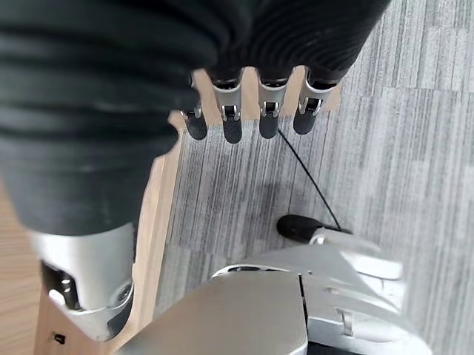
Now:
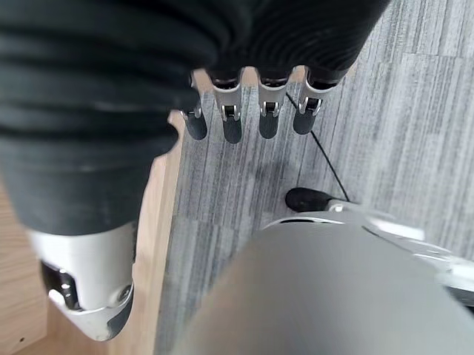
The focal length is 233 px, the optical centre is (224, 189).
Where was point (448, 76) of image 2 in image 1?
[428, 107]
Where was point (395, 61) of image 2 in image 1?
[376, 95]
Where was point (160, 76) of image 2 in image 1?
on the gripper
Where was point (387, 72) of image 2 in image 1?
[369, 104]
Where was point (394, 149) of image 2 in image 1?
[381, 177]
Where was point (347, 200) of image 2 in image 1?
[338, 226]
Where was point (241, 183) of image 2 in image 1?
[233, 210]
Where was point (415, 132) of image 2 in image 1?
[399, 159]
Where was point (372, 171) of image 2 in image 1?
[361, 198]
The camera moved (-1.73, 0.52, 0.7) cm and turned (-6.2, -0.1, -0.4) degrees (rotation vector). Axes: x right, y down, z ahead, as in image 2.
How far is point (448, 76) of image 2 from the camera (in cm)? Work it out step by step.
Match in image 1: (428, 107)
Lens distortion: small
With the camera's turn undone = (428, 107) rotated by (6.2, 0.1, 0.4) degrees = (439, 79)
Disparity in x = 439 - 448 = -9 px, too small to triangulate
Depth ~ 45.0 cm
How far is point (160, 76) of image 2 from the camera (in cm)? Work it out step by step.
Match in image 1: it moves with the camera, so can't triangulate
Depth ~ 5.9 cm
